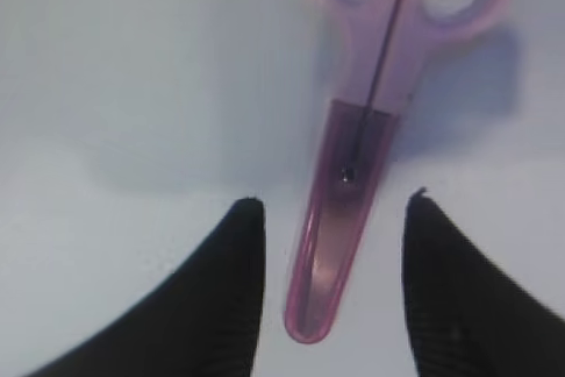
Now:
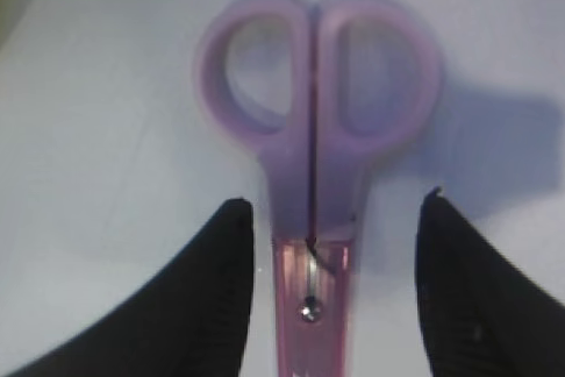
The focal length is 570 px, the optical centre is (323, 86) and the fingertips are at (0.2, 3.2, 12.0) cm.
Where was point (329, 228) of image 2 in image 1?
[387, 99]
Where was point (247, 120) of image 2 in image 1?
out of view
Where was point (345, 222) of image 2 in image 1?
[402, 97]
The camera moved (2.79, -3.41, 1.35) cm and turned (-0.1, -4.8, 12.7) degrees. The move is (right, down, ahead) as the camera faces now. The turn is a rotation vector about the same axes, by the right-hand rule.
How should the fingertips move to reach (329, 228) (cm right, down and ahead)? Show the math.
Same point in image 1: (387, 99)
Lens distortion: small
With the camera's turn undone = (387, 99) rotated by (0.1, 4.8, -12.7) degrees = (437, 78)
Disparity in y = 78 − 228 = -150 px
Pixels from centre = 78 − 86 = -8 px
Depth = (focal length × move down − pixels from centre × move ahead) ÷ disparity = (570 × (-3.41) − (-8) × 1.35) ÷ (-150) = (-1943.7 − (-10.8)) ÷ (-150) = -1932.9 ÷ (-150) = 12.9 cm
Right of the camera = (x − centre x) × depth ÷ focal length = (329 − 323) × 12.9 ÷ 570 = 0.1 cm
Down from the camera = (y − centre y) × depth ÷ focal length = (228 − 86) × 12.9 ÷ 570 = 3.2 cm
From the fingertips = (right, down, depth) − fingertips = (0.1, 3.2, 12.9) − (0.2, 3.2, 12.0) = (-0.1, 0.0, 0.9) cm
Between the fingers? maybe
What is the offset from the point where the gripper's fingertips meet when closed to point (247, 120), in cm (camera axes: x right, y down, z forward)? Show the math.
Same point in image 1: out of view, so can't triangulate
Depth ≈ 13.1 cm
Right of the camera = (x − centre x) × depth ÷ focal length = (247 − 323) × 13.1 ÷ 570 = -1.7 cm
Down from the camera = (y − centre y) × depth ÷ focal length = (120 − 86) × 13.1 ÷ 570 = 0.8 cm
From the fingertips = (right, down, depth) − fingertips = (-1.7, 0.8, 13.1) − (0.2, 3.2, 12.0) = (-1.9, -2.4, 1.1) cm
Between the fingers? no
